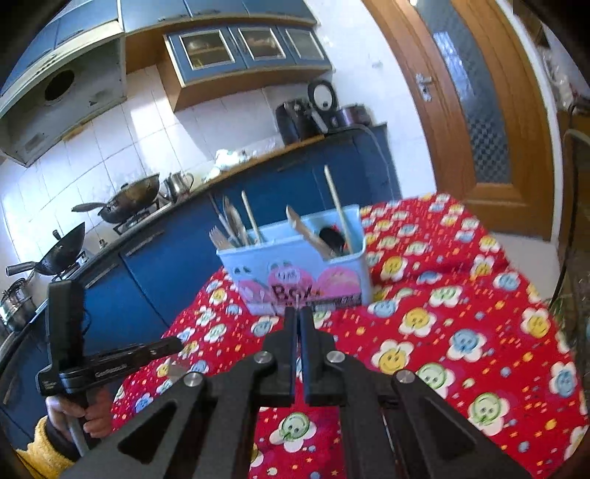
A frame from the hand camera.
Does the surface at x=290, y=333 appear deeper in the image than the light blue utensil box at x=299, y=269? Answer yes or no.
no

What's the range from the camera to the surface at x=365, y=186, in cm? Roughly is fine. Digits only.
123

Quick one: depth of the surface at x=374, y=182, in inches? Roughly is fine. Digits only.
50

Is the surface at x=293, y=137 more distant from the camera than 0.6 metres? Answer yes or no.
yes

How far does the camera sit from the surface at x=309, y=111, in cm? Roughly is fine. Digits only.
110

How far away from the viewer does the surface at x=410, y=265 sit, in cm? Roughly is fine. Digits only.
29

